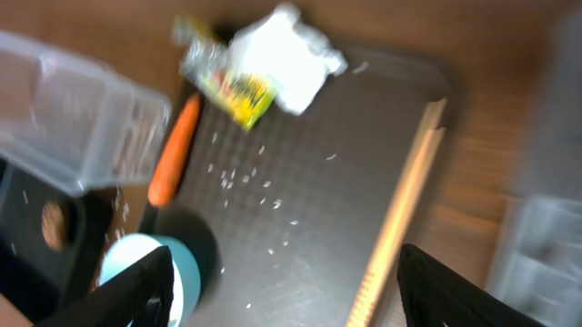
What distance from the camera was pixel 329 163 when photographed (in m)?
0.300

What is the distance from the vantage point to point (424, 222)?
0.878 feet

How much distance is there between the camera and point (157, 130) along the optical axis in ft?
1.197

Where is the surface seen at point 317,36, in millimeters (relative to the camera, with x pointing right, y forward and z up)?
(32, 316, 134)

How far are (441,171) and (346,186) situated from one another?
0.086 meters

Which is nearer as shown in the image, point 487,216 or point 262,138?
point 487,216

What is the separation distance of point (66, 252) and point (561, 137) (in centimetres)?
59.7

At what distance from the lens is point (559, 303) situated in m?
0.223

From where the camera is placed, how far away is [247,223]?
32.8cm

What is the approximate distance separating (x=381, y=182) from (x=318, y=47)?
144 millimetres

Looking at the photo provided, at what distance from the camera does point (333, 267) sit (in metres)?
0.292

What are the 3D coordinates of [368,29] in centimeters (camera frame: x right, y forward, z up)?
(8.2, 29.8, 13.5)

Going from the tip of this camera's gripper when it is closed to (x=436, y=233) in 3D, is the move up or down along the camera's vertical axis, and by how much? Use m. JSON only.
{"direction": "down", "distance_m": 0.030}

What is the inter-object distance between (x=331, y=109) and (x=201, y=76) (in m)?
0.155

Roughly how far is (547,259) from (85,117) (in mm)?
564

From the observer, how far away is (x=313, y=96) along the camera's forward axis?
0.291m

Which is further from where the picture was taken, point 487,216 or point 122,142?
point 122,142

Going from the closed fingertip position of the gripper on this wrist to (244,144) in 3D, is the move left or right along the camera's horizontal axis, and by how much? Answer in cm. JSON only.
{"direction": "left", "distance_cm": 5.0}

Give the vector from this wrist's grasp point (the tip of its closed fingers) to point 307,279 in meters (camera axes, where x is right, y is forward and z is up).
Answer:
(0.020, 0.205, -0.085)

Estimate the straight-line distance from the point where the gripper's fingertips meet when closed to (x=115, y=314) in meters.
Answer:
0.049

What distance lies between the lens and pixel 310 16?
0.322 meters

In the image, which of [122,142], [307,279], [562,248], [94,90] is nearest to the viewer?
[562,248]

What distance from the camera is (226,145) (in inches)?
13.55

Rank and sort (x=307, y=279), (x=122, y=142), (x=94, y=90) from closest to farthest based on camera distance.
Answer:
1. (x=307, y=279)
2. (x=122, y=142)
3. (x=94, y=90)

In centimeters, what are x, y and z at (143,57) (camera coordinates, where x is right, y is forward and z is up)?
(-20.1, 40.7, 14.5)

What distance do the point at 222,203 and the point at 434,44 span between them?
0.274 m
